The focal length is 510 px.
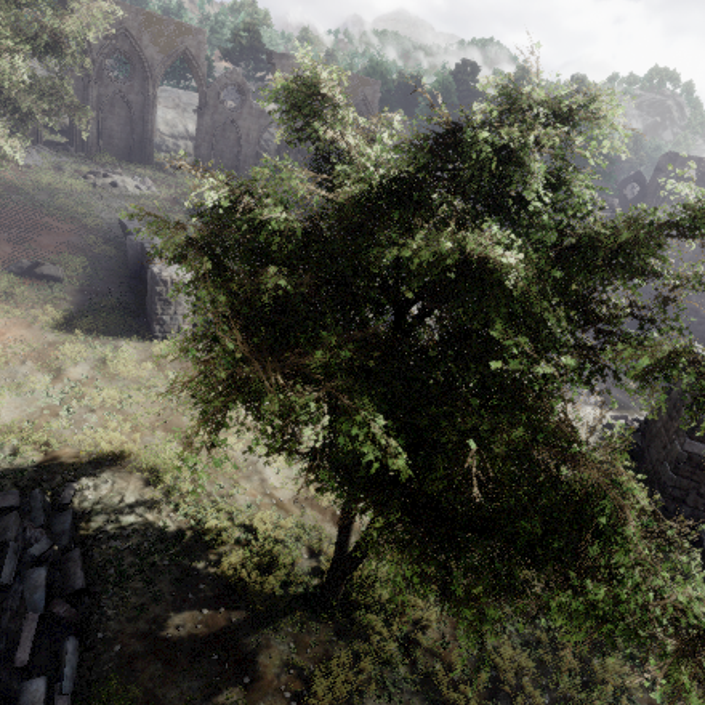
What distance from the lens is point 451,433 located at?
547 cm

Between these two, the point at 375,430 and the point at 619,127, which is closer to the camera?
the point at 375,430

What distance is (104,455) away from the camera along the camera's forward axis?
1237 centimetres

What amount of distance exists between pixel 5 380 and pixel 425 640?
12.4 metres

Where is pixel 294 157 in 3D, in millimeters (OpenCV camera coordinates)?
(-5114, -16948, 44532)

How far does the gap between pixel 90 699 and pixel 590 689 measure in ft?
30.2

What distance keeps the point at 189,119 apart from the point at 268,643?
5269 cm

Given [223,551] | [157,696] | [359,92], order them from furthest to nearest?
[359,92] → [223,551] → [157,696]

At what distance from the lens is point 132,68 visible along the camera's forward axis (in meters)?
34.9

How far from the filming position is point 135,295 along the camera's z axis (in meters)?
19.8

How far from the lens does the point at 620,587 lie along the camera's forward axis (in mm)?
5037

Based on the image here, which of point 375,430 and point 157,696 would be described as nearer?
point 375,430

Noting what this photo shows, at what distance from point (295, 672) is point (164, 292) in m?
12.3

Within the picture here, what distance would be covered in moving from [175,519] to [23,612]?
322cm

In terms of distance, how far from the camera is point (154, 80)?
35738 mm

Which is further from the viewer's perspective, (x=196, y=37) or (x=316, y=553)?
(x=196, y=37)

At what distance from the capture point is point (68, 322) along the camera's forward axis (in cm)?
1698

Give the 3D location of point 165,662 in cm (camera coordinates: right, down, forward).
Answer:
(-311, 515, 853)

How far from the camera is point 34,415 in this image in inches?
514

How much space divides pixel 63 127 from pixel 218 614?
4767 cm

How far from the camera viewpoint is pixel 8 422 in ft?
41.2

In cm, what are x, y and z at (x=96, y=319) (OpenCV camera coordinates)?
(-883, -114, 1769)

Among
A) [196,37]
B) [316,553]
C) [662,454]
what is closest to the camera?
[316,553]
